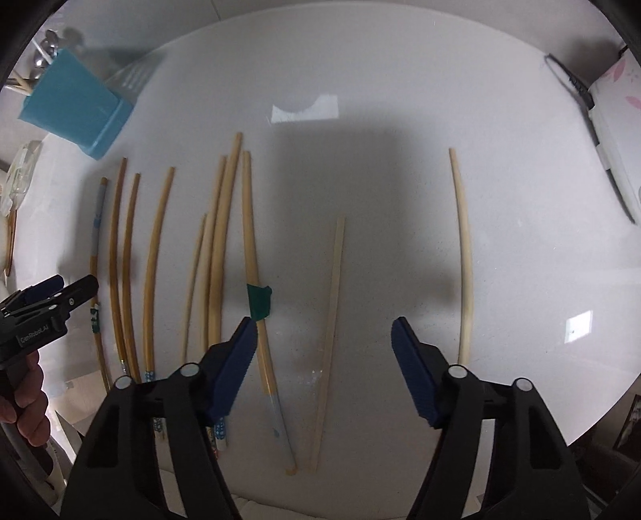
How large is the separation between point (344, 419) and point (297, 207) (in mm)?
141

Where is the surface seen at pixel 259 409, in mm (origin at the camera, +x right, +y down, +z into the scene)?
(-46, 102, 142)

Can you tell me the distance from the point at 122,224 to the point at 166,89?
14.6cm

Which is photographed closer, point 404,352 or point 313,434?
point 404,352

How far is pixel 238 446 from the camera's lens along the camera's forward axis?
14.0cm

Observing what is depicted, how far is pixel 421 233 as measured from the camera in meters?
0.145

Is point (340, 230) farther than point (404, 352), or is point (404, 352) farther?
point (340, 230)

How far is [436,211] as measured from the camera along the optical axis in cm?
14.5

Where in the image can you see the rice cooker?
(616, 132)

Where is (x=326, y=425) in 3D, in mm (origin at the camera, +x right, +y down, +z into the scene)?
(0, 111, 139)

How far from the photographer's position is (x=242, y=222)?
0.151 m

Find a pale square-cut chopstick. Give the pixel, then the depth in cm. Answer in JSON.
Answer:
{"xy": [334, 304], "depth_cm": 14.5}

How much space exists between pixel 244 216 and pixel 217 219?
0.067ft

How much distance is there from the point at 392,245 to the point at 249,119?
13.7 centimetres

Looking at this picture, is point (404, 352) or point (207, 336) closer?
point (404, 352)

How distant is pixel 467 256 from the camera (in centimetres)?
14.2

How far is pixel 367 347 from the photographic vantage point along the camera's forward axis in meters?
0.142

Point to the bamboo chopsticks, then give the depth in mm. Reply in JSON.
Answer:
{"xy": [152, 260], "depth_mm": 152}

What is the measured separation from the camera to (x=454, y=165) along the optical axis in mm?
146

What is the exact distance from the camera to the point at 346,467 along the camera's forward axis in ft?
0.445
